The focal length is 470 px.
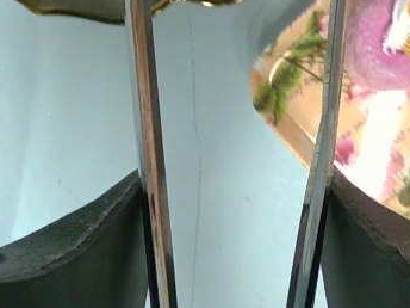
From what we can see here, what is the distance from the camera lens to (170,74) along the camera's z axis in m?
0.248

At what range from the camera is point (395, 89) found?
0.232m

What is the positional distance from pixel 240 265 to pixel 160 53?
0.128 meters

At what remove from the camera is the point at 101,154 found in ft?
0.869

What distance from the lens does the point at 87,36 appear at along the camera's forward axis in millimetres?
248

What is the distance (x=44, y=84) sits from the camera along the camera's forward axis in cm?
25.8

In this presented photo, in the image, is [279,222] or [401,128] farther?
[279,222]

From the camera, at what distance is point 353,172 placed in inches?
9.74

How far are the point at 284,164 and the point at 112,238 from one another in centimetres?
16.7

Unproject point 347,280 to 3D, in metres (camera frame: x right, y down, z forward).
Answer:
(0.032, 0.029, 0.106)

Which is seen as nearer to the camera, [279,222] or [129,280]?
[129,280]

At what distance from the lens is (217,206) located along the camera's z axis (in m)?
0.265

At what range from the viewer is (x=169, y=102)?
252 mm

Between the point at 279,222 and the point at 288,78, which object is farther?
the point at 279,222

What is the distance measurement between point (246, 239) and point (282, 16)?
0.410 feet

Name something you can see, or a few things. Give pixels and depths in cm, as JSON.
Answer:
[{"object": "purple cake", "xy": [388, 56], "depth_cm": 20.1}]

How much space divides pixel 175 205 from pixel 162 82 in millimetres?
70

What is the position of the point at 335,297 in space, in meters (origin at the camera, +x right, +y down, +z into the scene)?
(0.033, 0.036, 0.118)
